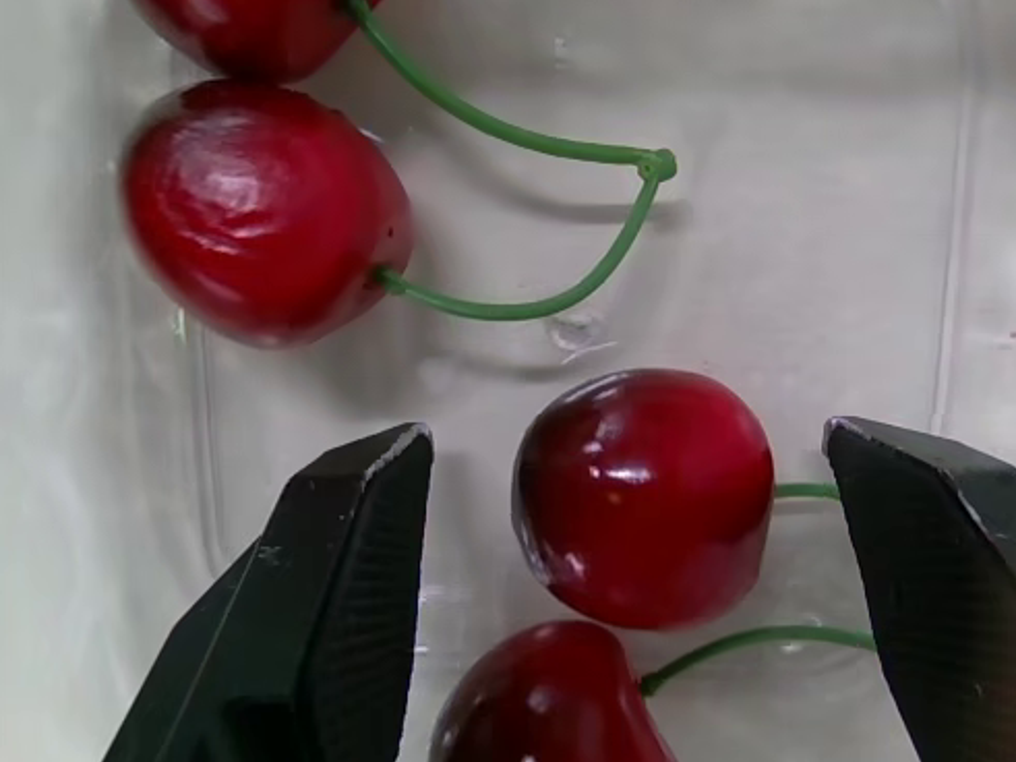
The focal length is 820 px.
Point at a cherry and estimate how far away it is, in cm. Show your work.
Location: (265, 210)
Opposite edges: (158, 105), (363, 310)
Apparent size = √((363 - 158)² + (310 - 105)²) = 290 px
Physical size ≈ 3.1 cm
Depth = focal length × physical size / apparent size = 820 × 3.1 / 290 = 8.8 cm
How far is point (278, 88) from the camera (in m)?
0.092
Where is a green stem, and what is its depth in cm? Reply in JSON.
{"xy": [832, 493], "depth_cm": 11.0}
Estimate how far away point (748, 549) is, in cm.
9.4
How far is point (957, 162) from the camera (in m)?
0.104
